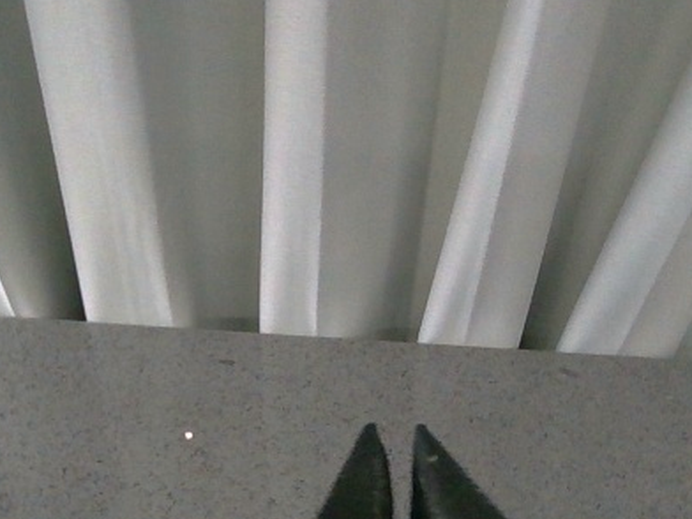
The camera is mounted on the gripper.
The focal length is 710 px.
Input: Camera distance of the spot at (405, 117)? Tell me briefly.
Output: Depth: 50.8 centimeters.
Input: Camera distance of the spot at (371, 387)? Tell me briefly.
Output: Depth: 54.7 centimeters.
Input: Camera distance of the spot at (260, 13)? Tell me briefly.
Output: Depth: 47.8 centimeters.
Input: Camera distance of the spot at (470, 496)? Tell me briefly.
Output: Depth: 8.2 centimeters.
Input: Camera distance of the spot at (620, 230)? Tell me briefly.
Output: Depth: 52.7 centimeters.
Input: Camera distance of the spot at (602, 105)? Tell me briefly.
Output: Depth: 49.8 centimeters.
